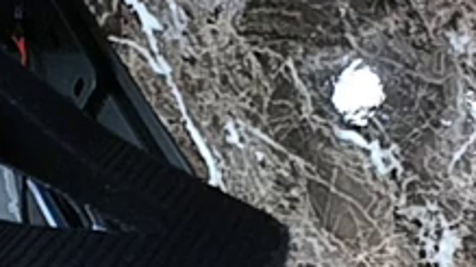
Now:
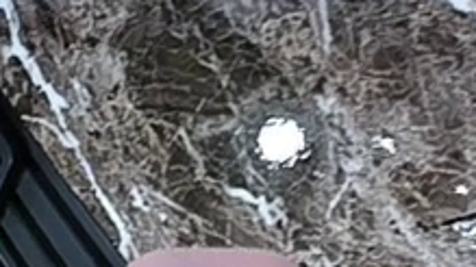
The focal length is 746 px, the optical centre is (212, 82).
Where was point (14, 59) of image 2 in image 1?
out of view
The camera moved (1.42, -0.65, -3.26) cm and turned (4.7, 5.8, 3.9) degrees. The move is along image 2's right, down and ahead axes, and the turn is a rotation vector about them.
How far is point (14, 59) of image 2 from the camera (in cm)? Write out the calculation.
In image 1: out of view, so can't triangulate
Depth ~ 40.5 cm
